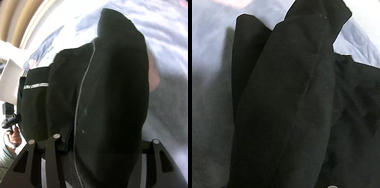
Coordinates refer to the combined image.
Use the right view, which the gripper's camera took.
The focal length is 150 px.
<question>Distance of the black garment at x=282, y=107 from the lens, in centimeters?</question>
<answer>8.7 centimeters.</answer>
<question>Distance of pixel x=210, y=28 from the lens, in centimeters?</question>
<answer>14.5 centimeters.</answer>
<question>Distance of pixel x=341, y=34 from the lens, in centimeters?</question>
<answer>42.8 centimeters.</answer>
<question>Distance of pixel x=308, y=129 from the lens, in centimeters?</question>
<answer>8.5 centimeters.</answer>
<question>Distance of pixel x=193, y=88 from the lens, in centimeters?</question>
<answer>11.6 centimeters.</answer>
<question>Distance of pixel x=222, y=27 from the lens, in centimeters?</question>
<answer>15.7 centimeters.</answer>
